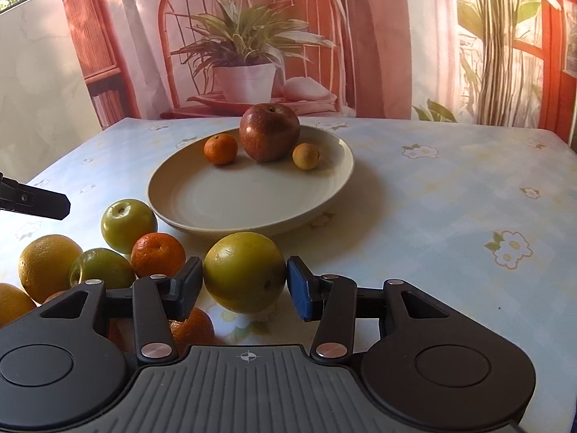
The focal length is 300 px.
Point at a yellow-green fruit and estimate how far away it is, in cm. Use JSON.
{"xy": [245, 272], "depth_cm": 12.9}
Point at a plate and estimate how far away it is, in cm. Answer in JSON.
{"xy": [195, 202], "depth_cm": 28.5}
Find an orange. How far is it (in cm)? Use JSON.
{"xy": [158, 254], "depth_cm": 19.0}
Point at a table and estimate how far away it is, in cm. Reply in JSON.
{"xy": [438, 202], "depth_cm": 22.0}
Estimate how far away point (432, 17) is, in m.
0.36
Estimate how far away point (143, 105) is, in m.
0.72
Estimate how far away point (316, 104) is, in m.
0.54
